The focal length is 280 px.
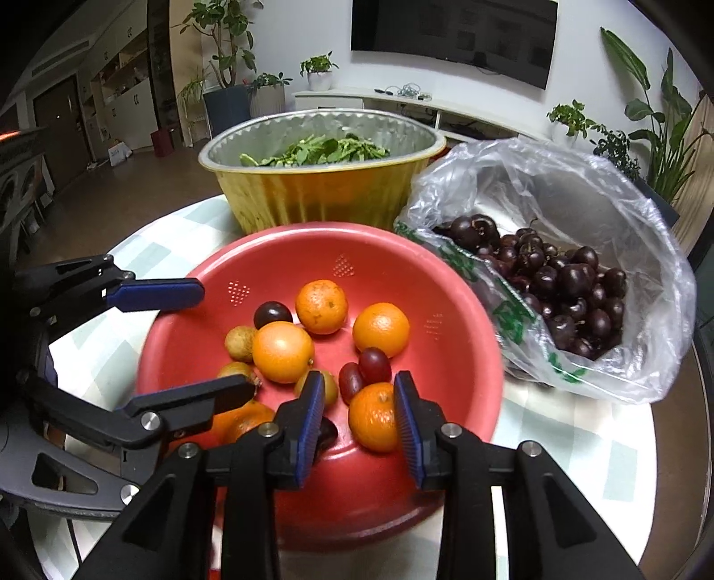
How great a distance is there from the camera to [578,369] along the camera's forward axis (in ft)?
0.36

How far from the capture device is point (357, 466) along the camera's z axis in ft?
0.44

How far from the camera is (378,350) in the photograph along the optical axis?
0.16m

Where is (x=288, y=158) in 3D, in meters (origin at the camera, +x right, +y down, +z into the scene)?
(-0.084, -0.183, 0.287)

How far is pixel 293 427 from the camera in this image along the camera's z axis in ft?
0.27

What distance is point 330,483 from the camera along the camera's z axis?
0.401 ft

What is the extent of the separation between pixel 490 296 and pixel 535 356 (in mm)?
47

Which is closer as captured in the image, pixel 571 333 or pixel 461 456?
pixel 461 456

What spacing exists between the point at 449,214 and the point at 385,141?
17.6 centimetres

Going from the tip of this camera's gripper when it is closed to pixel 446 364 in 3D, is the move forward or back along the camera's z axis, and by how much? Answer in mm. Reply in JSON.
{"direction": "forward", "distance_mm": 19}

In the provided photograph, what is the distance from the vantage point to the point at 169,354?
0.416 feet

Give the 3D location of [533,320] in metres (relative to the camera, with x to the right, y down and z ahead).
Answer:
(0.098, 0.006, 0.131)

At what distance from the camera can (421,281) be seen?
170mm

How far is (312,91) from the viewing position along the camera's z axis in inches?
56.31

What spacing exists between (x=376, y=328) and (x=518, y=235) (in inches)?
8.38

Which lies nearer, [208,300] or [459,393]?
[459,393]

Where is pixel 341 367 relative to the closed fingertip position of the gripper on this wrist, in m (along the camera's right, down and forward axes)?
(-0.013, 0.002, 0.052)

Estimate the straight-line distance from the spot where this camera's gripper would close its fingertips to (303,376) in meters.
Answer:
0.04

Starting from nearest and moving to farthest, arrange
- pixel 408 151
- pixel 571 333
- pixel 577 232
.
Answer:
1. pixel 571 333
2. pixel 577 232
3. pixel 408 151

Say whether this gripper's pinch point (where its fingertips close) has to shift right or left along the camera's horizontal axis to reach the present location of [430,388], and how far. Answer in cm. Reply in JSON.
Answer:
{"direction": "right", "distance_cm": 4.1}

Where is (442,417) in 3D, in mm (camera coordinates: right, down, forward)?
(29, 38, 87)

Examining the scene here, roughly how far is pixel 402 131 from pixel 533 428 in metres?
0.34

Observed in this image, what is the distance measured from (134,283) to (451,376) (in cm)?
18.0

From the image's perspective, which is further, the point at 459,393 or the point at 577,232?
the point at 577,232

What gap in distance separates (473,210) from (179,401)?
264mm

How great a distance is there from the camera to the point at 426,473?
64 millimetres

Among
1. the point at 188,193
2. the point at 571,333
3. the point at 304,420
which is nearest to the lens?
the point at 304,420
